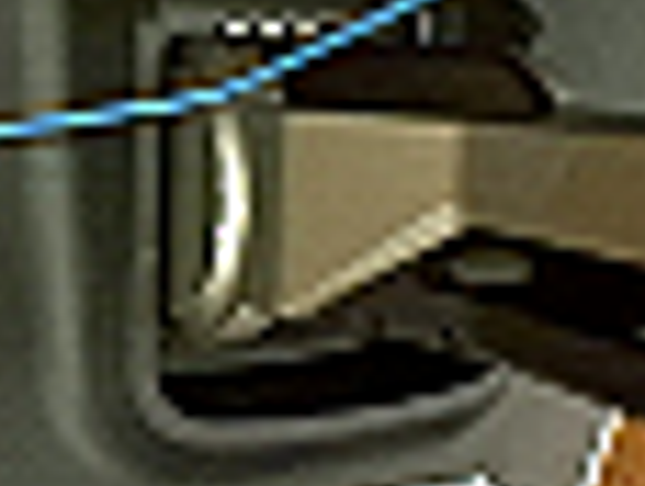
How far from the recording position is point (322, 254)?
1.180 feet

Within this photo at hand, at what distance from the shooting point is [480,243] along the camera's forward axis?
36.2 centimetres

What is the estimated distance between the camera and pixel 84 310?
42.4 cm

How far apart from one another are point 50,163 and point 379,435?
8.66 inches

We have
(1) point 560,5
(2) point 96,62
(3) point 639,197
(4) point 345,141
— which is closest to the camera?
(3) point 639,197

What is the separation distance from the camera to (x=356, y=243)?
13.77 inches

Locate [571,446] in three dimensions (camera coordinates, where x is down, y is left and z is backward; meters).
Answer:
(0.114, -0.138, -0.603)

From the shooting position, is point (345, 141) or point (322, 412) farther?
point (322, 412)

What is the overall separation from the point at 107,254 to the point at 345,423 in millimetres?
141

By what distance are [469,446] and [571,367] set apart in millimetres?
278

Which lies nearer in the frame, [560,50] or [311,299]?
[311,299]

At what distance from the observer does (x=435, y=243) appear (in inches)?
13.85

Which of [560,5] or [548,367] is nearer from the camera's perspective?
[548,367]

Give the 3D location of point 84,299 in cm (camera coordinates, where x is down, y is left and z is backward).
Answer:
(2.4, 10.0, -42.3)

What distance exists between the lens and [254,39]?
0.409 meters

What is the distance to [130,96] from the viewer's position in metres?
0.427

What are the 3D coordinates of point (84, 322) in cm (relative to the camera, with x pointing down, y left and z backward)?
(3.3, 10.0, -42.5)

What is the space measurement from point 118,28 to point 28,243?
9.8cm

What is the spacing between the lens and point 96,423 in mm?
440

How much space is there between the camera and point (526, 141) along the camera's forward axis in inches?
11.66

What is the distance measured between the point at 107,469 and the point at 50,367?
0.056 metres

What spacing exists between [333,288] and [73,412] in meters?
0.146

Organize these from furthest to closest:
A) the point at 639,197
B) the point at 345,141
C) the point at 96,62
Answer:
1. the point at 96,62
2. the point at 345,141
3. the point at 639,197
